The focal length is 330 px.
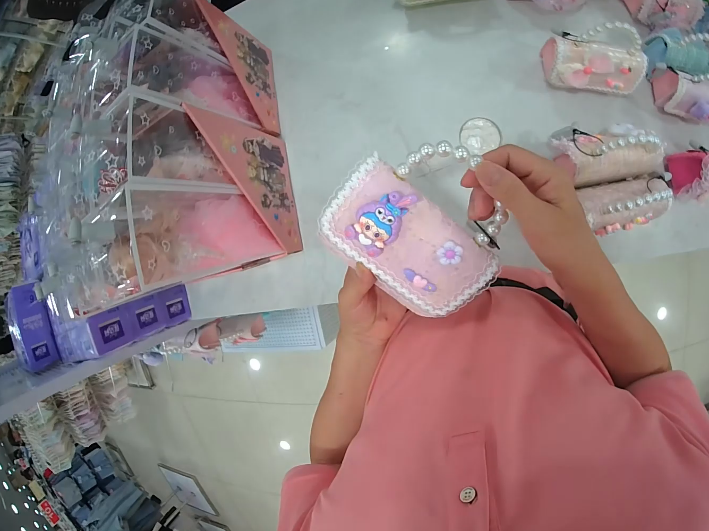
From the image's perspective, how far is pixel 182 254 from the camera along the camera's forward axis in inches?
12.62

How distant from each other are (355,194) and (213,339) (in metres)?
0.698

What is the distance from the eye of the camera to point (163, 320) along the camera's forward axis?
55.8 centimetres

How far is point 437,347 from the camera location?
29.6 cm

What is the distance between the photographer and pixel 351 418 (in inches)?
14.77

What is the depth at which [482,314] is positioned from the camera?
30.3cm

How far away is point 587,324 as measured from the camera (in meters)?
0.261

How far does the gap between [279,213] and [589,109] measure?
20.08 inches

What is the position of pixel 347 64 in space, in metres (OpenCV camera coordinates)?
(-0.028, -0.345, 0.485)

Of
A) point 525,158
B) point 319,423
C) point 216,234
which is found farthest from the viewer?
point 319,423

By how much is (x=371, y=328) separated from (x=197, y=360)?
201.8 centimetres

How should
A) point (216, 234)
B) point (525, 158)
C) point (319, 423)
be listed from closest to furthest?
point (525, 158)
point (216, 234)
point (319, 423)

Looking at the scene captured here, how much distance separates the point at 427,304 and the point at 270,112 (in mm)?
422

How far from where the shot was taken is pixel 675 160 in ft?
0.970

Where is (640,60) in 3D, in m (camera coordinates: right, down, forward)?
(0.381, -0.311, 0.255)

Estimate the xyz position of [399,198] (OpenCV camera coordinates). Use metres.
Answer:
(0.033, -0.050, 0.239)

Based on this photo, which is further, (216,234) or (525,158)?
(216,234)

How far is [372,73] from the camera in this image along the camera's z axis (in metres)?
0.475

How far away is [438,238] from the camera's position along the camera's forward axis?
256 mm

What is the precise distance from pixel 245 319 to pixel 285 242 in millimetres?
548

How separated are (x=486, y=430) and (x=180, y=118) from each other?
16.76 inches
